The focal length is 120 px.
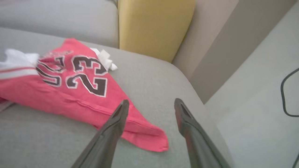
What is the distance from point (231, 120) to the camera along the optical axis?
23.88 inches

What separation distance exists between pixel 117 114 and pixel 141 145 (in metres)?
0.150

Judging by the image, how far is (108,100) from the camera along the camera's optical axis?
236 mm

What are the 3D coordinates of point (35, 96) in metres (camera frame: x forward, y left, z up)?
(0.172, 0.177, -0.005)

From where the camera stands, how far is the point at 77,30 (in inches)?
20.99

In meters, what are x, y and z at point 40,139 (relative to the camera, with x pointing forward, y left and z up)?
(0.167, 0.165, -0.071)

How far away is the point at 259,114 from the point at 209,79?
269 mm

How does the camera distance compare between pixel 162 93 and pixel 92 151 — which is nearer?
pixel 92 151

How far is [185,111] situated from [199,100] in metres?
0.334

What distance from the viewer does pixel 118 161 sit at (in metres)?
0.190

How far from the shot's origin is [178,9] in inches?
19.68

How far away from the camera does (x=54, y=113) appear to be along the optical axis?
18.9 centimetres

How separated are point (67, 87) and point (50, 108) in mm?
52

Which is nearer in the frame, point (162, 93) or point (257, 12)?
point (162, 93)

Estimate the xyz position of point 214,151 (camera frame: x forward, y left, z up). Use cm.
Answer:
(6.1, -3.5, -3.1)

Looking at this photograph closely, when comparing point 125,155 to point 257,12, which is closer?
point 125,155

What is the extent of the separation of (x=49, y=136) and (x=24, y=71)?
10.9cm

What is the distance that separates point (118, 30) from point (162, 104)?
0.647 meters

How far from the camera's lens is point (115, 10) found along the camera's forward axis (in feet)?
3.439

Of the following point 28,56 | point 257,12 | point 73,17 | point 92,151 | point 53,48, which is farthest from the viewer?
point 73,17

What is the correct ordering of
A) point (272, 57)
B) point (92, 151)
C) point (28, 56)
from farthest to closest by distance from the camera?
point (272, 57) → point (28, 56) → point (92, 151)

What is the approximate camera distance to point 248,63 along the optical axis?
553 millimetres

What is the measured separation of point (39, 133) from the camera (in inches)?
6.73
